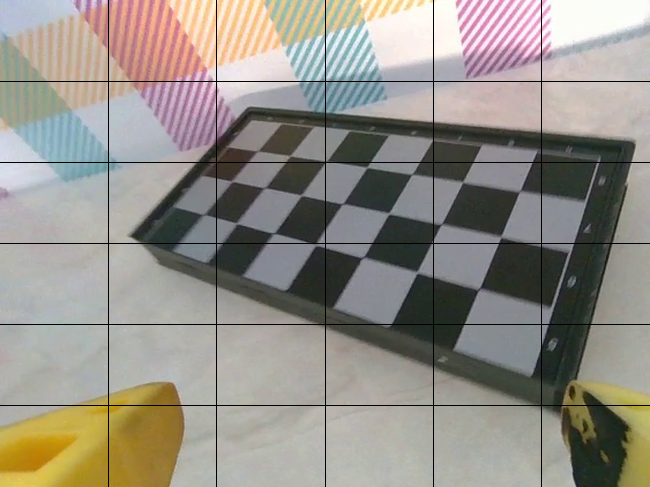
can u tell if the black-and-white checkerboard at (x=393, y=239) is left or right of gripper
Relative to the end effector, the black-and-white checkerboard at (x=393, y=239) falls on the right.

